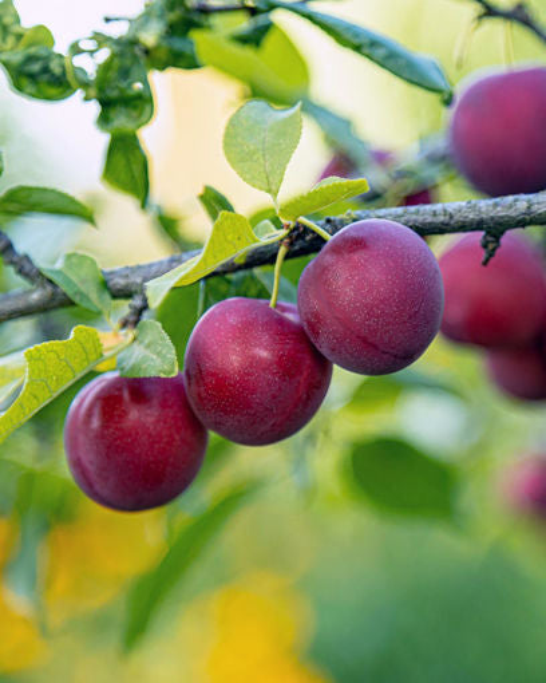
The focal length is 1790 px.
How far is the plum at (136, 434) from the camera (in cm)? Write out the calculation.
Edge pixels: (64, 442), (207, 442)
True span ≈ 3.3 cm
Span in the image = 207 − 64 = 143 px
Distance = focal length × true span / span in the image = 1790 × 3.3 / 143 = 41.3 cm
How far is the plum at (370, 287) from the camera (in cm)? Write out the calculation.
Edge pixels: (370, 219), (370, 375)
True span ≈ 3.3 cm
Span in the image = 375 − 219 = 156 px
Distance = focal length × true span / span in the image = 1790 × 3.3 / 156 = 37.9 cm
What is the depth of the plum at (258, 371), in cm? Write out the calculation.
Edge pixels: (183, 369), (333, 369)
True span ≈ 3.3 cm
Span in the image = 333 − 183 = 150 px
Distance = focal length × true span / span in the image = 1790 × 3.3 / 150 = 39.4 cm
